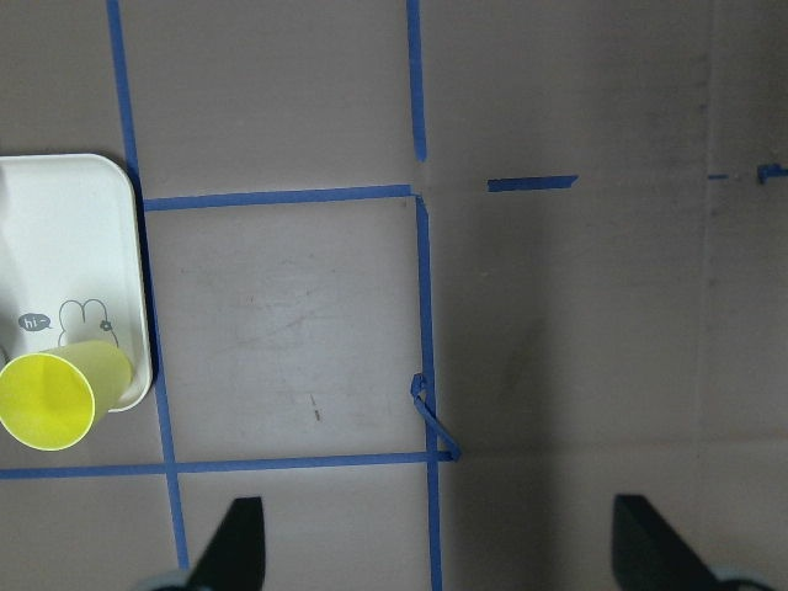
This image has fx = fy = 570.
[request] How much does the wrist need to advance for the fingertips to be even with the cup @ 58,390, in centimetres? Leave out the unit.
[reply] 32
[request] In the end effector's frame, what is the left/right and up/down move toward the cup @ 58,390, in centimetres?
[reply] left by 30; down by 5
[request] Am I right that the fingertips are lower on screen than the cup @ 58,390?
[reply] yes
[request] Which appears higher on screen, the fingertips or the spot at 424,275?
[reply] the spot at 424,275
